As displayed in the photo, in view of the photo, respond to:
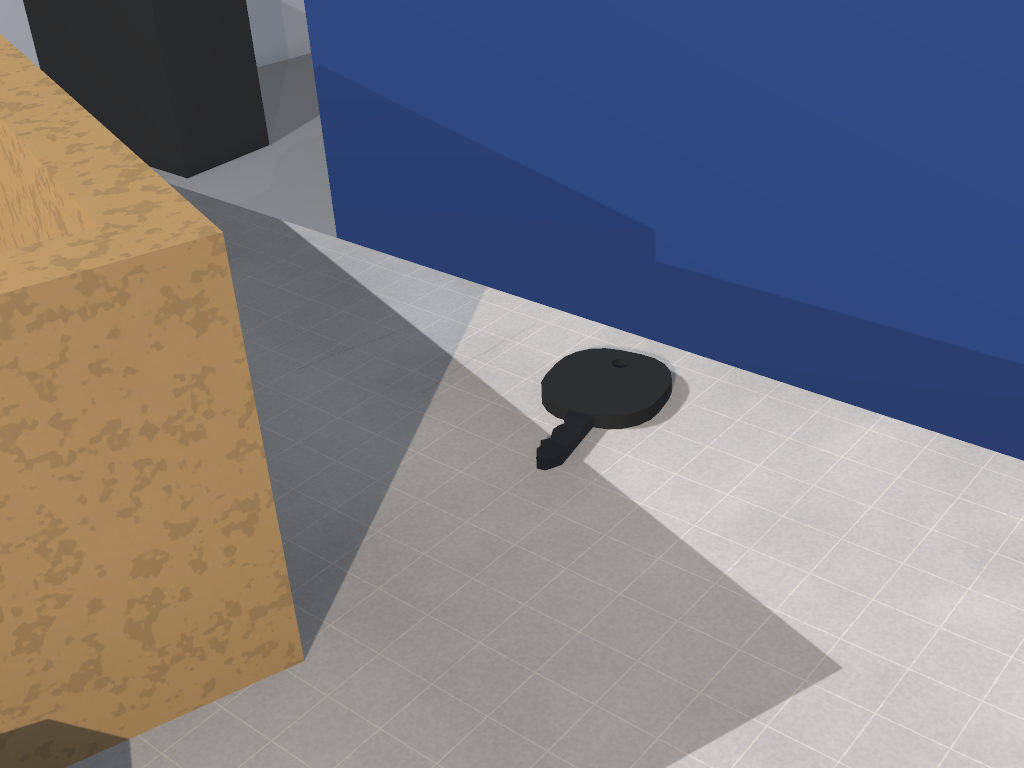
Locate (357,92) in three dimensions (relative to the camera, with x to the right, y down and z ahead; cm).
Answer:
(-10.1, -19.0, 82.4)

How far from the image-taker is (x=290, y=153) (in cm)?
307.7

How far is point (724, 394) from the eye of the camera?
26.5 cm

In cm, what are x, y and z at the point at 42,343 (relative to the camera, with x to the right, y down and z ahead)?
(-5.8, -0.5, 15.8)

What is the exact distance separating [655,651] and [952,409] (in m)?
0.484

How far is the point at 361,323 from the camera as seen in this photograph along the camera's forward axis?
301 millimetres

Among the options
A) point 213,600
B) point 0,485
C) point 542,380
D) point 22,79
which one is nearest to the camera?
point 0,485

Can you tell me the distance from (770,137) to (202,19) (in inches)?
97.79

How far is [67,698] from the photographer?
182 millimetres

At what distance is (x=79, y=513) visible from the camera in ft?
0.559

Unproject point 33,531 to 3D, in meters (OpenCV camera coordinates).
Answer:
(-0.063, 0.020, 0.168)

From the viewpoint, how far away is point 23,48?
325.5cm

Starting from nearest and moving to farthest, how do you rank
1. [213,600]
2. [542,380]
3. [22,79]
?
1. [213,600]
2. [22,79]
3. [542,380]

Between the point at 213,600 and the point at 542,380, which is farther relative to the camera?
the point at 542,380

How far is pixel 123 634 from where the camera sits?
0.598 feet

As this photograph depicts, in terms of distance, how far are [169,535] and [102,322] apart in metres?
0.035

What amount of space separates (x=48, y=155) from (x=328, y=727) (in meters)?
0.097

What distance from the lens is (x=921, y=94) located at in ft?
1.898

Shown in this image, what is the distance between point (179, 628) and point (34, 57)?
3.430m

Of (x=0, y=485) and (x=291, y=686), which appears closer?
(x=0, y=485)

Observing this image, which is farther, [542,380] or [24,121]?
[542,380]

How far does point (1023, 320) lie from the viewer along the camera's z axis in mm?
594
